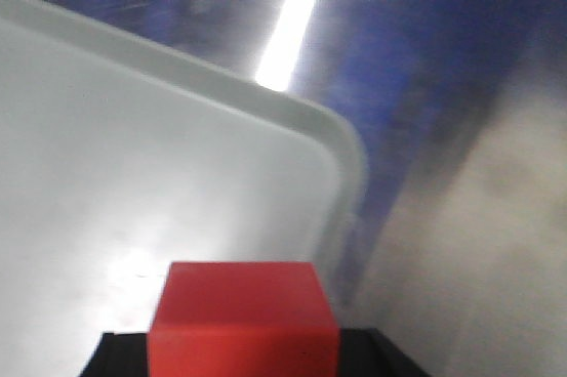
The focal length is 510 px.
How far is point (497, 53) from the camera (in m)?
0.262
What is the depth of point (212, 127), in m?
0.244
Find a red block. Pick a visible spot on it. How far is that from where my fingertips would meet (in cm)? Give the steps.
Where the fingertips would meet: pixel (239, 355), depth ≈ 12.0 cm
Red block: pixel (244, 333), depth ≈ 8.9 cm
Forward = object depth − fingertip depth = 8.9 − 12.0 = -3.1 cm
Right of the fingertips ≈ 0.1 cm
Down from the fingertips ≈ -1.2 cm
Distance = √(forward² + right² + down²) = √((-3.1)² + 0.1² + (-1.2)²) = 3.3 cm
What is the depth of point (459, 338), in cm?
24.1
